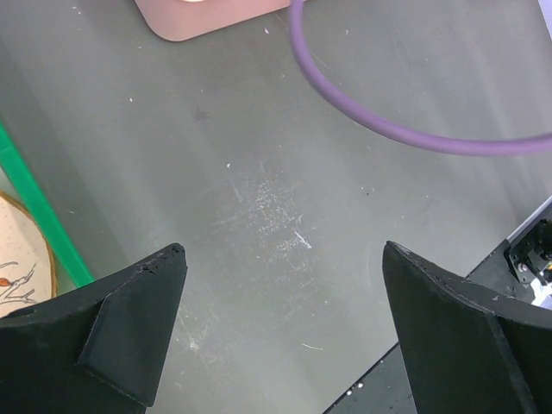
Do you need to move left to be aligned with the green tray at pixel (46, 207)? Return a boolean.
true
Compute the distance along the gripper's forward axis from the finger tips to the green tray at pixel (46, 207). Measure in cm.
roughly 6 cm
